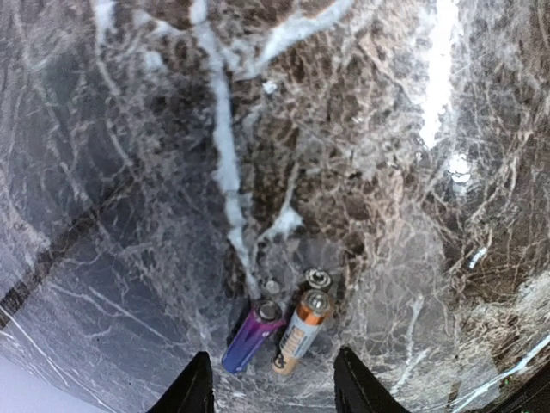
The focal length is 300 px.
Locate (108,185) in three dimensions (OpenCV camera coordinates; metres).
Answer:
(-0.047, -0.007, 0.079)

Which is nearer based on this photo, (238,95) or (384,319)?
(238,95)

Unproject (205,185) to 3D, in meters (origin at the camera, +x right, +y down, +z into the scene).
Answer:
(-0.016, -0.006, 0.075)

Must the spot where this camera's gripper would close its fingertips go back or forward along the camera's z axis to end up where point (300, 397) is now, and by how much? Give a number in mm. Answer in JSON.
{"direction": "forward", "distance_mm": 45}

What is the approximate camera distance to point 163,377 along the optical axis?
5.87 inches

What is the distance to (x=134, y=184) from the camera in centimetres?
7.8

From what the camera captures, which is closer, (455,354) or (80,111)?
(80,111)

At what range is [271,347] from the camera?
0.110m

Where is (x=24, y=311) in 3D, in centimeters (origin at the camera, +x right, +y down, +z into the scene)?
(-17.1, 7.2, 14.9)

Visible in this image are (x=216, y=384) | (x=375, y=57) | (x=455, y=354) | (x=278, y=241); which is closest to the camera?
(x=375, y=57)

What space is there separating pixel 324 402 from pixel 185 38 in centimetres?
17.4

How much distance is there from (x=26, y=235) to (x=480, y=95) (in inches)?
6.64

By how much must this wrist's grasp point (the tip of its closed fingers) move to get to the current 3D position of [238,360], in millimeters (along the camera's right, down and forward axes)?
(-14, 4, 9)

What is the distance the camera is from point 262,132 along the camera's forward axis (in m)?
0.065

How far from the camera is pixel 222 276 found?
0.301 feet

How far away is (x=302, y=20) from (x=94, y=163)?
68 mm

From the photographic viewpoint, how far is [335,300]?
0.297 feet

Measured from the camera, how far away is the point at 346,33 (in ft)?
0.167

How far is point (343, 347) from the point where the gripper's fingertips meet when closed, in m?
0.030

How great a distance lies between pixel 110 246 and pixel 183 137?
5.3cm

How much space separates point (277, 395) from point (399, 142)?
0.142 metres

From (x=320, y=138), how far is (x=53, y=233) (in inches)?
4.16

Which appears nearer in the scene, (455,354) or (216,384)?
(455,354)

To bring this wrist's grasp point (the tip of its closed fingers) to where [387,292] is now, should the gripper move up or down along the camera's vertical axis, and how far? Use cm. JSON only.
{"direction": "up", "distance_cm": 2.7}

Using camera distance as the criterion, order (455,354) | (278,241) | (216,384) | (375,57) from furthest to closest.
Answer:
(216,384) → (455,354) → (278,241) → (375,57)

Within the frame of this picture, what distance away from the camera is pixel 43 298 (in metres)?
0.128

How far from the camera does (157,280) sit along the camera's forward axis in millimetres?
98
